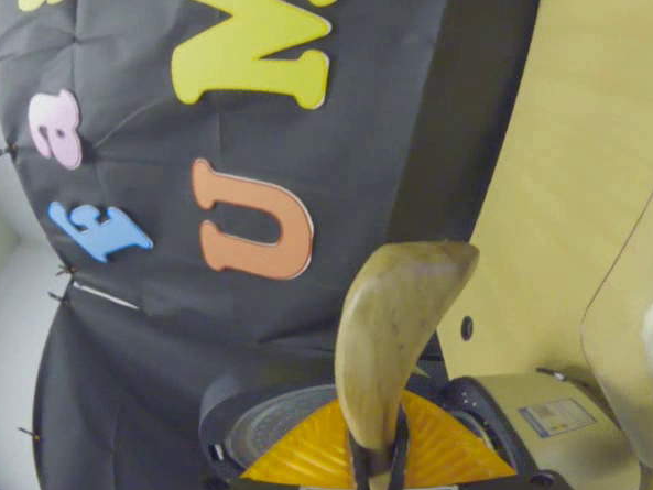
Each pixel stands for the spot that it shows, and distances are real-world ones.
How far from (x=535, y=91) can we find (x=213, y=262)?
88.2cm

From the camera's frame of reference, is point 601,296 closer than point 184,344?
Yes

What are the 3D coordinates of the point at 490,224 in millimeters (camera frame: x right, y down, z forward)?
(345, -49, 688)

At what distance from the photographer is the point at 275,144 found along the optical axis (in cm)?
65.4

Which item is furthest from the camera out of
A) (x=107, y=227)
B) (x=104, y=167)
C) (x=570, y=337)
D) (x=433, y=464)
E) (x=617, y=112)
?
(x=107, y=227)

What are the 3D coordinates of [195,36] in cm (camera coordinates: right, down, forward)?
(-25.3, -41.4, 50.0)

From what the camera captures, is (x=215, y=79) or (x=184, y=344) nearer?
(x=215, y=79)

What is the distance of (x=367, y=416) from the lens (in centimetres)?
9.7

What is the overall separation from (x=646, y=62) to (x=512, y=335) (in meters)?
0.545

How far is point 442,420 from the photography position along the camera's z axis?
106mm

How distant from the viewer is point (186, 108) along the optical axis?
617mm

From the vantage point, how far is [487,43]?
0.459 m

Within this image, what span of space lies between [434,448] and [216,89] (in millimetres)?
676

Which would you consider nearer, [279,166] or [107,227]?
[279,166]

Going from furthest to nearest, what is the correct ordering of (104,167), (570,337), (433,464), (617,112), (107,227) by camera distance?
(107,227) > (104,167) > (570,337) > (617,112) > (433,464)

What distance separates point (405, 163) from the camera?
63.9cm

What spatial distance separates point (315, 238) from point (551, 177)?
0.513 meters

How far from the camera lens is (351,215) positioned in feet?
2.428

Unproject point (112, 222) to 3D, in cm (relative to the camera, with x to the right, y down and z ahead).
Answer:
(-63.2, -6.7, 90.1)

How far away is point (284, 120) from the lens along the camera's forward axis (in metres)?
0.616

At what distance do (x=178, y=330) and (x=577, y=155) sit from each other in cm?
115.4

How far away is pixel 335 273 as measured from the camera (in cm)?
86.6

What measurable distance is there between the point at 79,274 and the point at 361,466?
1441mm
